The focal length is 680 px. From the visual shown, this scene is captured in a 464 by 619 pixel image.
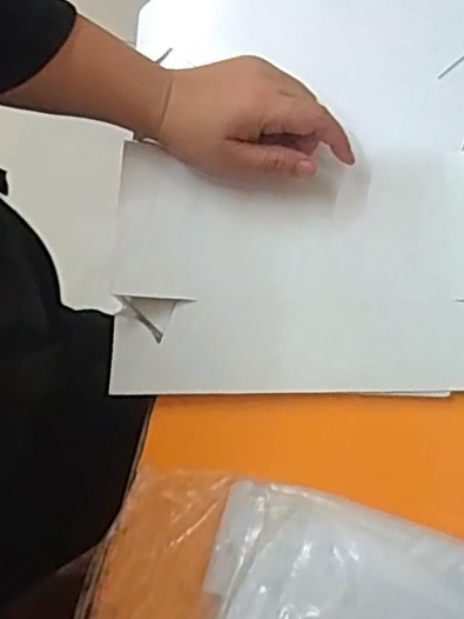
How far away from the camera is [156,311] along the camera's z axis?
463mm

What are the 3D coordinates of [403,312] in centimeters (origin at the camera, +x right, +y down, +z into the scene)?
(11.9, 0.1, 46.6)

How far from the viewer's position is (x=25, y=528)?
0.50m

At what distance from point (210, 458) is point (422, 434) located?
133 millimetres

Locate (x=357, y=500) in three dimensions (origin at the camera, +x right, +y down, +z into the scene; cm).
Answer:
(7.8, 11.3, 43.3)

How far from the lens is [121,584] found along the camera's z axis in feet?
1.42

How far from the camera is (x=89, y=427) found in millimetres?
513

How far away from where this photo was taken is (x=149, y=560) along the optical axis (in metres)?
0.43

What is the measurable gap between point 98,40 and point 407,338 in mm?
283

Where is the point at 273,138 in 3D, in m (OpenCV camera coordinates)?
(0.027, -0.113, 0.438)

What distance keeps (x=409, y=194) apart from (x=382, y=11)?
0.503ft

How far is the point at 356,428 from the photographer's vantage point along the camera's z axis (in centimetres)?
44.0

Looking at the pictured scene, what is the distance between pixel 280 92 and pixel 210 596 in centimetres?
30.4

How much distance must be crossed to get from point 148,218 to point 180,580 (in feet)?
0.73

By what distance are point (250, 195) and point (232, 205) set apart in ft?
0.05

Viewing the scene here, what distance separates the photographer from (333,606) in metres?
0.42

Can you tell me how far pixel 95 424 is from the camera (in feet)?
1.69

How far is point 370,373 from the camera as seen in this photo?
47.6 centimetres
